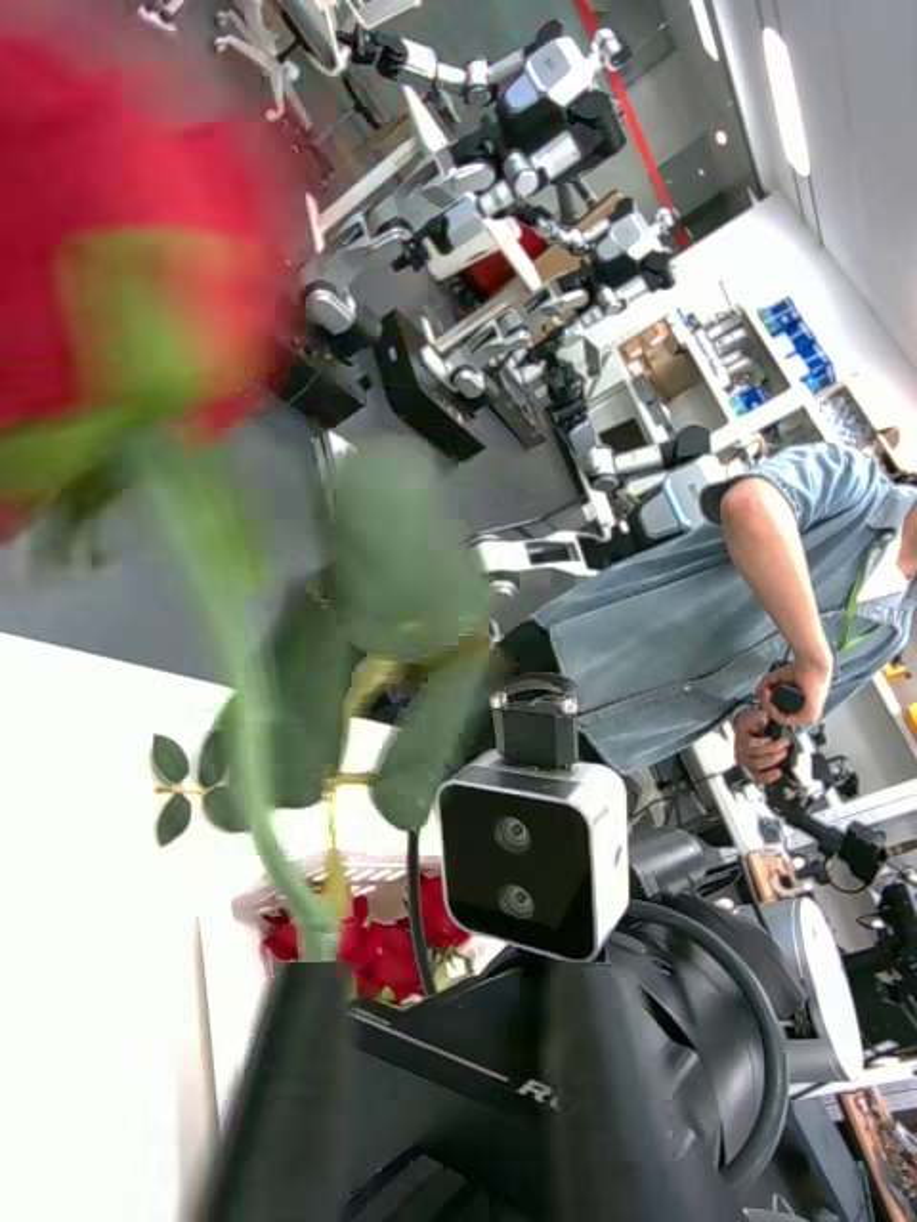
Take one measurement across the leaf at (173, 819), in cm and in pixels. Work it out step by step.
Actual span ≈ 3.5 cm
Edge pixels: (173, 795), (173, 839)
Span in pixels = 839 - 795 = 44 px
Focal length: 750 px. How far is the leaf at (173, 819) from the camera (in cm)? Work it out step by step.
Distance from the camera = focal length * actual span / span in pixels = 750 * 3.5 / 44 = 59.7 cm
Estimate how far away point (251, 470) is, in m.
2.276
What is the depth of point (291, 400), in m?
2.723
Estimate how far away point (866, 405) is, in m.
5.199
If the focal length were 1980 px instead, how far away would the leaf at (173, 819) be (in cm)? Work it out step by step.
Distance from the camera = focal length * actual span / span in pixels = 1980 * 3.5 / 44 = 157.5 cm
